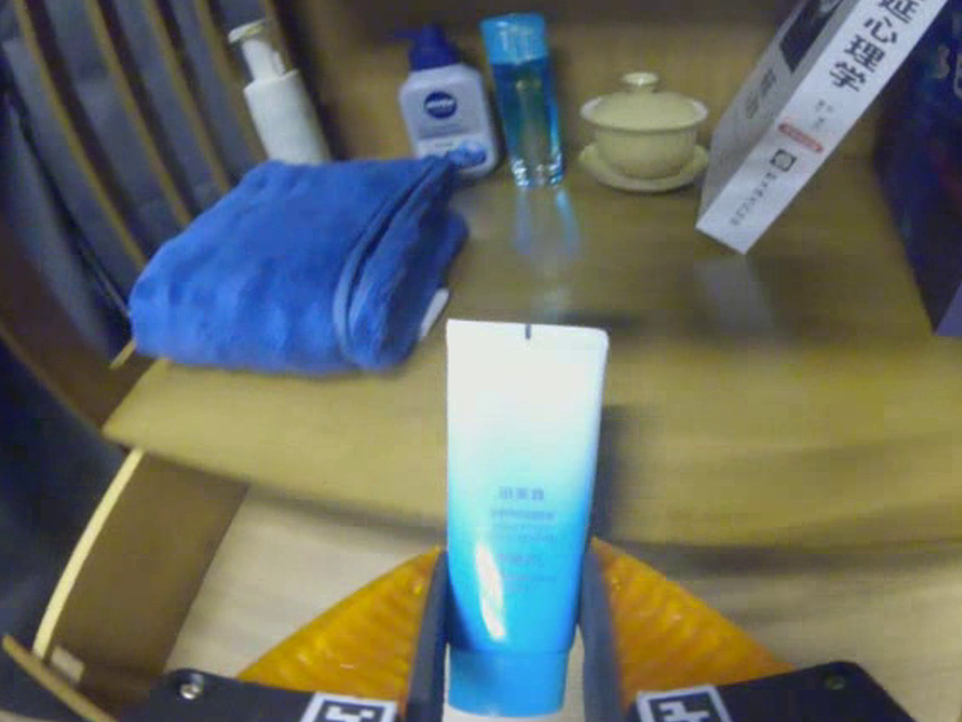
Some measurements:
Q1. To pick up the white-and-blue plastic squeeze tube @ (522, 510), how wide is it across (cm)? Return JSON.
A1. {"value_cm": 3.3}

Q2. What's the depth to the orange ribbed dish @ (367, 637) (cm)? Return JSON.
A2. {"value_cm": 8.8}

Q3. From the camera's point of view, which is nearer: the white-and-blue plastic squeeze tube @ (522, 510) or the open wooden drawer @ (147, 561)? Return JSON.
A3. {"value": "white-and-blue plastic squeeze tube"}

